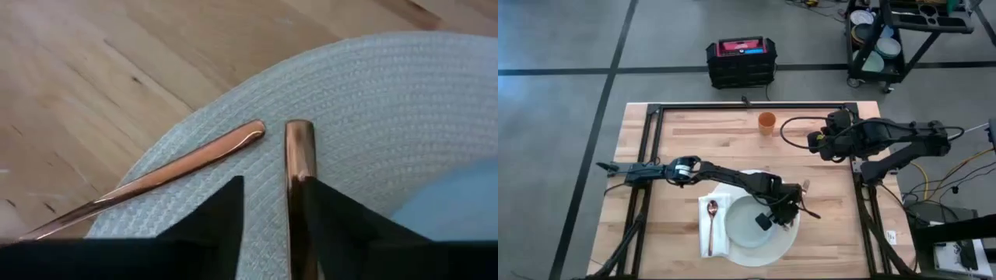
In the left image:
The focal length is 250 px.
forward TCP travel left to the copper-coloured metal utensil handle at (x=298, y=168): 1.2cm
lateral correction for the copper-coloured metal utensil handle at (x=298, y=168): right
